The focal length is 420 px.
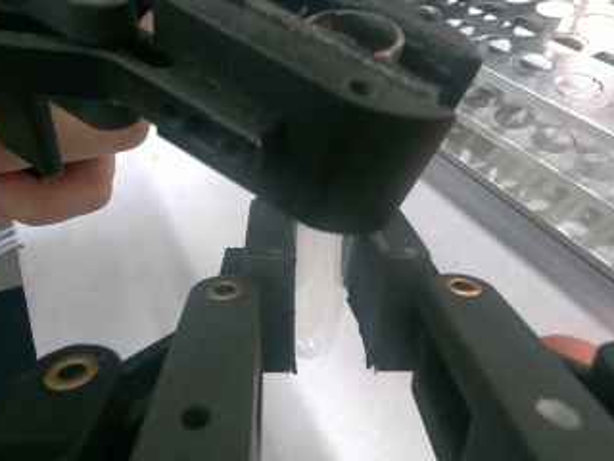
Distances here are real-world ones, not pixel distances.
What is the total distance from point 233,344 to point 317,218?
0.074ft

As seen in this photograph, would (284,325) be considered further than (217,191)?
No

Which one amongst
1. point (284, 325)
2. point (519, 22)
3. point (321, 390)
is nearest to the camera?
point (284, 325)

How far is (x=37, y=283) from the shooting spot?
0.778 feet

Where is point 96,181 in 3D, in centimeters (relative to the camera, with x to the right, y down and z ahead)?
(-7.1, -1.7, 13.7)

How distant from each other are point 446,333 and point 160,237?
215mm

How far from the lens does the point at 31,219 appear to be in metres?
0.129

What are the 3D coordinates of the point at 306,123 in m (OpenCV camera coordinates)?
(0.000, -0.014, 0.055)

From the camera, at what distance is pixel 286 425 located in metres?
0.179

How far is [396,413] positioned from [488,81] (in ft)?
0.519

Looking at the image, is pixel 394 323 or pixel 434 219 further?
pixel 434 219

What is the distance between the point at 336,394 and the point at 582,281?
0.433 feet

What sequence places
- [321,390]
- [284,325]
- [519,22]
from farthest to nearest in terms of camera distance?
1. [519,22]
2. [321,390]
3. [284,325]

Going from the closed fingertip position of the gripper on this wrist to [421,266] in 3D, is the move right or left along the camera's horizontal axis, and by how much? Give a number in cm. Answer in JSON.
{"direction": "right", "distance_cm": 1.7}

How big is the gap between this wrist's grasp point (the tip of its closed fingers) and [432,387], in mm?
48

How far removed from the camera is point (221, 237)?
0.804ft

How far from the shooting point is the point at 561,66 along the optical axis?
0.629 ft

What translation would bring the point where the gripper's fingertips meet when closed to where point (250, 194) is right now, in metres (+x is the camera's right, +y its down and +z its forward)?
(-0.040, -0.029, 0.151)

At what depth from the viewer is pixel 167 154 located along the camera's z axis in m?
0.294

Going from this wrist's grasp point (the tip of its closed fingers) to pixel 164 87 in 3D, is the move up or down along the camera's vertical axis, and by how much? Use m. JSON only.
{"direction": "up", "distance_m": 0.026}

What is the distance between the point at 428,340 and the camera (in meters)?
0.076

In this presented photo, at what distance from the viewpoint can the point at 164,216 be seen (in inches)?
10.21

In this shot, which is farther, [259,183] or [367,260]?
[367,260]

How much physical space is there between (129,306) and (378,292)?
0.181 metres

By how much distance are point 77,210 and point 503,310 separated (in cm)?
13.0

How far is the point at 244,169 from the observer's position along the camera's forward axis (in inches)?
2.50

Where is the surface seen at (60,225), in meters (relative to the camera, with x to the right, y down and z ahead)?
(-0.161, -0.003, 0.264)
